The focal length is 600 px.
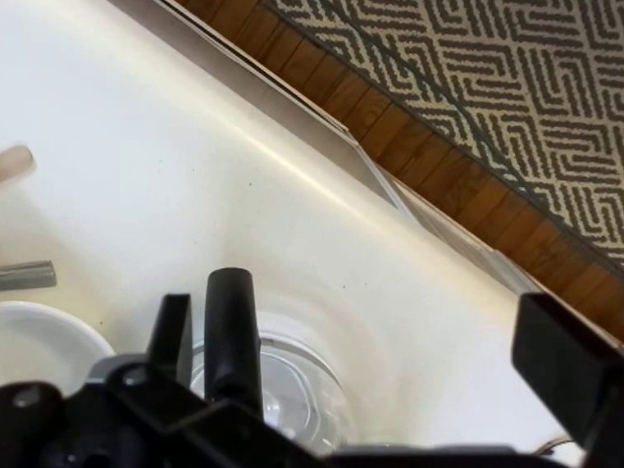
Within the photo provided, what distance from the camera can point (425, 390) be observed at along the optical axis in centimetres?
45.9

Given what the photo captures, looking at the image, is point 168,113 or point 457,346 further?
point 457,346

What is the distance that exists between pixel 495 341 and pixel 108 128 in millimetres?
306

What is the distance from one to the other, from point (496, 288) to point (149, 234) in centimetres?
25.2

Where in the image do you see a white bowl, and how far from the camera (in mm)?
[7, 353], 407 mm

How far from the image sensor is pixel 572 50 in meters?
1.324

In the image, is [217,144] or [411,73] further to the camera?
[411,73]

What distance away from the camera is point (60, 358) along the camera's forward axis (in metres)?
0.414

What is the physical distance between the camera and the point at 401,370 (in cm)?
45.0

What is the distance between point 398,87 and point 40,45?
1.045 metres

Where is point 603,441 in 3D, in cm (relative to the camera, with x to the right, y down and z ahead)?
(4.3, 3.1, 9.4)

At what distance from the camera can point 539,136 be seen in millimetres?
1389

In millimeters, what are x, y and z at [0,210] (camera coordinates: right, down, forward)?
(-202, -16, 371)

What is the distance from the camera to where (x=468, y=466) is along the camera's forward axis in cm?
9.6

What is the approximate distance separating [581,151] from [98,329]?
1272 mm

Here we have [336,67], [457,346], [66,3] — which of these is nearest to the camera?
[66,3]

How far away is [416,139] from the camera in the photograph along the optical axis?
1.359 metres

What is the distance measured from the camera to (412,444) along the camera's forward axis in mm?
476
